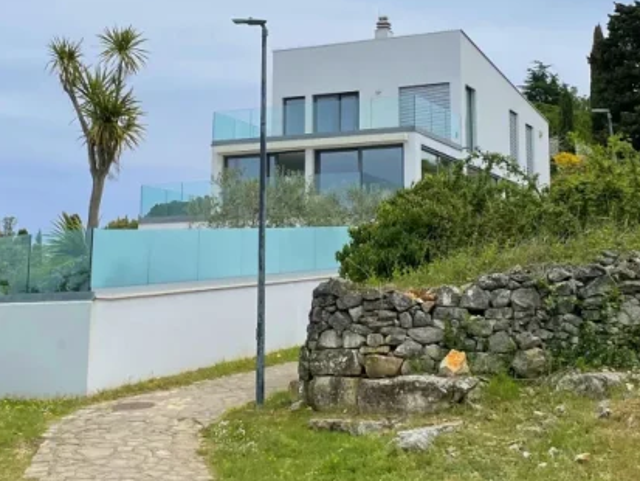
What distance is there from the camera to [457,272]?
12.2 meters

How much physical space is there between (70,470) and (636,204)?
9.06m

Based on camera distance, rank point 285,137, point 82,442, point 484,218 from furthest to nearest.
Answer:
point 285,137, point 484,218, point 82,442

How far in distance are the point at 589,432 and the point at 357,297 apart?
3.84m

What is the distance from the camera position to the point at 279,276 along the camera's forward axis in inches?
761

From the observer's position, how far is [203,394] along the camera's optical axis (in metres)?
13.7

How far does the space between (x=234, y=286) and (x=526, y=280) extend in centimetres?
752

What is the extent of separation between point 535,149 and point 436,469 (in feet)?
98.2

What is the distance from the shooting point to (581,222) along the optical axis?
13617mm

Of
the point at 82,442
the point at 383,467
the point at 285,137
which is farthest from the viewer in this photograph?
the point at 285,137

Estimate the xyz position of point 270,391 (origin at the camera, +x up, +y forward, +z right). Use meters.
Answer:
(-2.34, 13.54, -0.77)

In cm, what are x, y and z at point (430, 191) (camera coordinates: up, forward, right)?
(81, 1456, 183)

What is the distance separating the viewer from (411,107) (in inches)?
1047

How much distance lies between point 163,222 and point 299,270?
6.30m

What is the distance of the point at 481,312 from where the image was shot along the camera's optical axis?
11.5 m

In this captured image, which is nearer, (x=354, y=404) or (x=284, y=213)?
(x=354, y=404)

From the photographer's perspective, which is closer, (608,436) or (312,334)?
(608,436)

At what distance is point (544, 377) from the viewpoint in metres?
10.9

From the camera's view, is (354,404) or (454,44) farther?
(454,44)

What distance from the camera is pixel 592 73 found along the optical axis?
4697 centimetres

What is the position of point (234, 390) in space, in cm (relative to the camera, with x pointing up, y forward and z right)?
(-243, 1417, -138)

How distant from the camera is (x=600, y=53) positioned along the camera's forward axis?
36691 mm

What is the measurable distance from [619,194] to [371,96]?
668 inches
